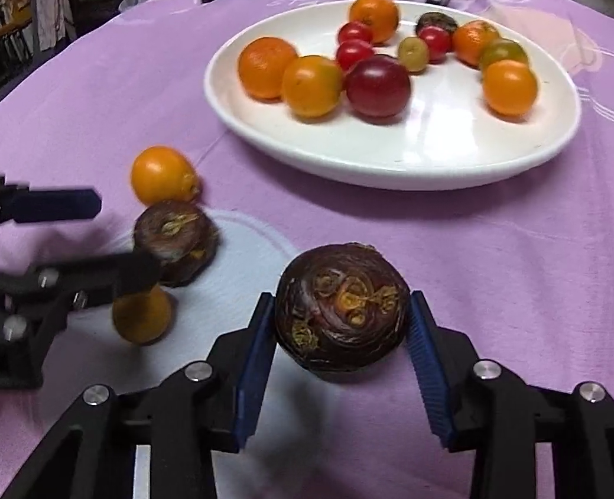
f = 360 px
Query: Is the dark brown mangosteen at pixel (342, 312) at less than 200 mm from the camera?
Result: yes
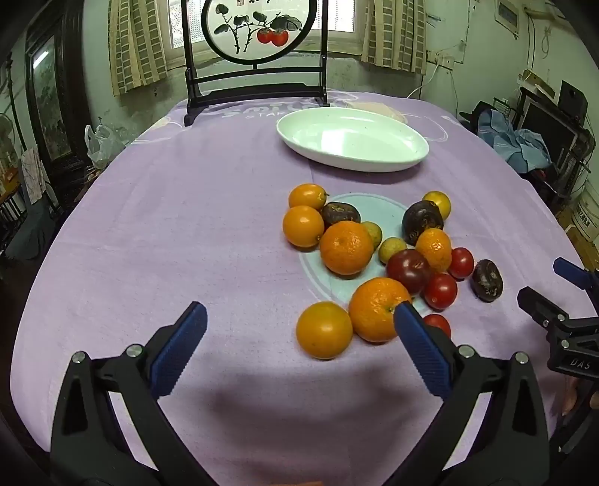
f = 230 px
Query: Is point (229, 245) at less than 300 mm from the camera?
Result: yes
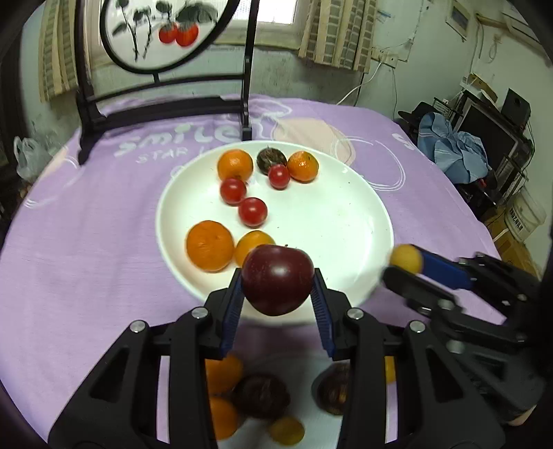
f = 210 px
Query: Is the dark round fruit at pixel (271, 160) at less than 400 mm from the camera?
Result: yes
